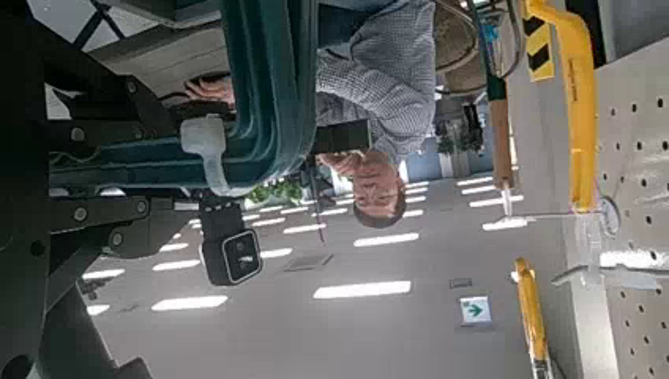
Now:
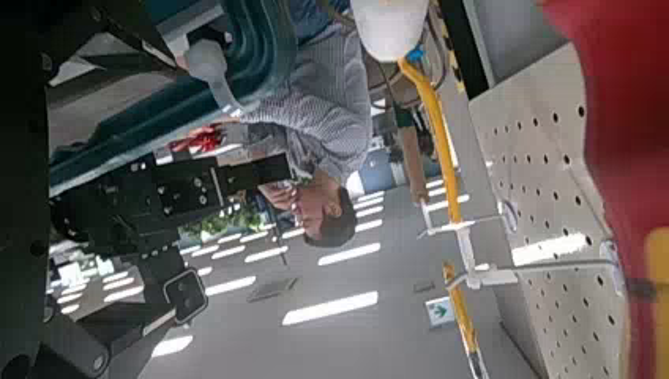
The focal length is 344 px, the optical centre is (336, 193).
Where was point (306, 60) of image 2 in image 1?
[373, 34]
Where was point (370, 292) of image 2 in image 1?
[403, 281]
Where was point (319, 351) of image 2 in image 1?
[346, 329]
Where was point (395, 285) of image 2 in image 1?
[430, 276]
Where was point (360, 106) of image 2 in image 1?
[425, 85]
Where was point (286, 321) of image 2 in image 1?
[316, 296]
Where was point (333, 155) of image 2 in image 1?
[390, 134]
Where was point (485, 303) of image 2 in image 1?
hidden
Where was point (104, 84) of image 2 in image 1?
[177, 37]
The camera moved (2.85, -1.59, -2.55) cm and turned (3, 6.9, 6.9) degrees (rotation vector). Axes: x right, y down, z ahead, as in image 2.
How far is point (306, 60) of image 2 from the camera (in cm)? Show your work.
Same point in image 1: (373, 34)
Lens distortion: small
Without the rotation = (373, 34) rotated by (-3, -6.9, -6.9) degrees = (313, 55)
Disparity in x = 313 − 306 = 7 px, too small to triangulate
Estimated depth ≈ 116.8 cm
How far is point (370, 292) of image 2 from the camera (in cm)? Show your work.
Same point in image 1: (403, 281)
Lens distortion: small
Without the rotation = (403, 281) rotated by (-3, -6.9, -6.9) degrees = (373, 292)
Disparity in x = 373 − 370 = 3 px, too small to triangulate
Estimated depth ≈ 397.4 cm
